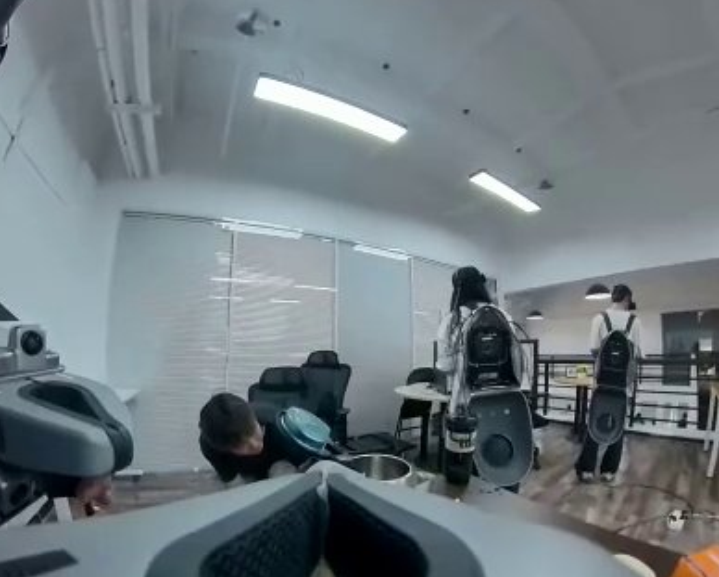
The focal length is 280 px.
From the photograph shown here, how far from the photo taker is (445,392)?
2.329 m

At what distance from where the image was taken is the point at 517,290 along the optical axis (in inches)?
181.88

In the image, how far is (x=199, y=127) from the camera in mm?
2583

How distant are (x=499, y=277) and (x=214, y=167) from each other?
456.8cm

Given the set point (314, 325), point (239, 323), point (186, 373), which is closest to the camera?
point (186, 373)

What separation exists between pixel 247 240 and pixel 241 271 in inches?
13.18

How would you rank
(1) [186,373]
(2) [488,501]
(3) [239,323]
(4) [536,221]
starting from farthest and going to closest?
(4) [536,221], (3) [239,323], (1) [186,373], (2) [488,501]

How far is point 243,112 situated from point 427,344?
3417 millimetres

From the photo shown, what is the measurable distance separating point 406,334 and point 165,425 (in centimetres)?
282.1

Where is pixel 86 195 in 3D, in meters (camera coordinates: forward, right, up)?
(1.783, -2.303, 0.927)

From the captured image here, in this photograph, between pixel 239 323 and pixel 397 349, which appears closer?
pixel 239 323

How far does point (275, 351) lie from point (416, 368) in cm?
179.0

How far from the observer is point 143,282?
2116 millimetres

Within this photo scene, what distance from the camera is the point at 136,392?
1.743 metres

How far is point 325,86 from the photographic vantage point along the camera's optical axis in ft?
8.410

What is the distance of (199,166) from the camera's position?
2.556m

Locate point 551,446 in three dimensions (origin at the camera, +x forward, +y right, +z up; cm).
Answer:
(267.0, 232.1, -173.3)

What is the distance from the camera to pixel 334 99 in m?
1.903

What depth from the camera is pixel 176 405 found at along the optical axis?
2025mm

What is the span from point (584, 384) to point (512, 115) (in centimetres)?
323.0

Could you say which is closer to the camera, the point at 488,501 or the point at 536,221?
the point at 488,501

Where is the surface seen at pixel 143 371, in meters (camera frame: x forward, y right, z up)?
(1.948, -1.876, -0.666)

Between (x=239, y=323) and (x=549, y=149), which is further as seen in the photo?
(x=549, y=149)
